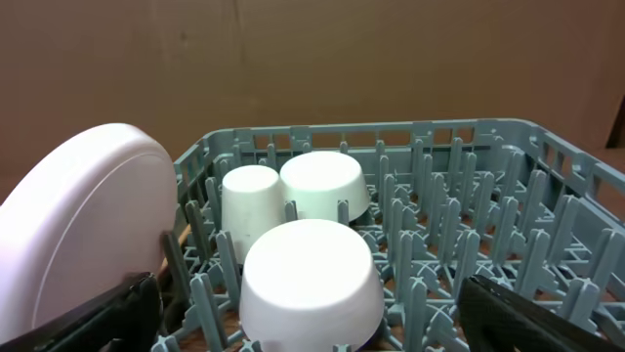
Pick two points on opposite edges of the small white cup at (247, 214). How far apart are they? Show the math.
True size ~ 6.1 cm
Edges: (222, 214), (284, 214)
Size in the image = 284 - 222 = 62 px
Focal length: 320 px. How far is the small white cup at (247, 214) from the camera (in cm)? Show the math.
Distance = focal length * true size / size in the image = 320 * 6.1 / 62 = 31.5 cm
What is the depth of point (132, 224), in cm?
22.2
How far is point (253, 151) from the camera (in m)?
0.518
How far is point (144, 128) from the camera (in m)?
0.621
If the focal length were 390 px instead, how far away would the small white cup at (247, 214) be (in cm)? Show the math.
Distance = focal length * true size / size in the image = 390 * 6.1 / 62 = 38.4 cm
